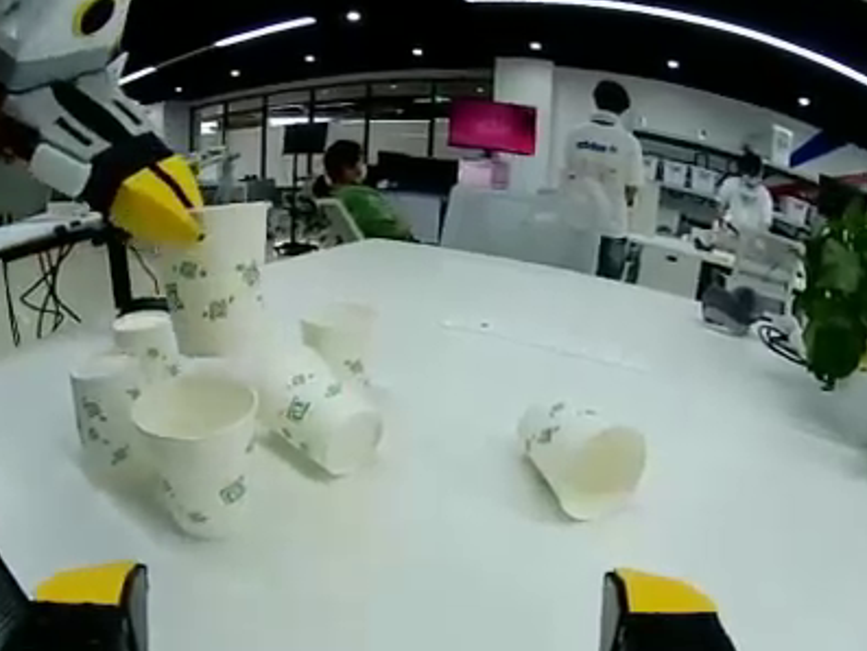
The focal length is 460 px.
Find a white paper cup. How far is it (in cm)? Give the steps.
Pixel: (337, 335)
Edge pixels: (311, 345), (370, 345)
Size in the image = 370 − 311 = 59 px
Real size ≈ 5.0 cm
Distance = focal length × real size / size in the image = 460 × 5.0 / 59 = 39.0 cm
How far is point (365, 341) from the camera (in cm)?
39.1
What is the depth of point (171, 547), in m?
0.244
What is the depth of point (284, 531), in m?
0.269
